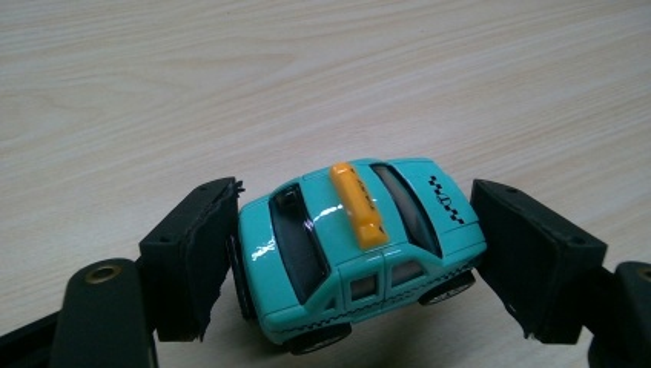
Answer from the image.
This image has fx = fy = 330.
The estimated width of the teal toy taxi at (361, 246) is 3 cm.
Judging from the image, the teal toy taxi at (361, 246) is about 6 cm long.
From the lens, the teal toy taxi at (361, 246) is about 6 cm away.
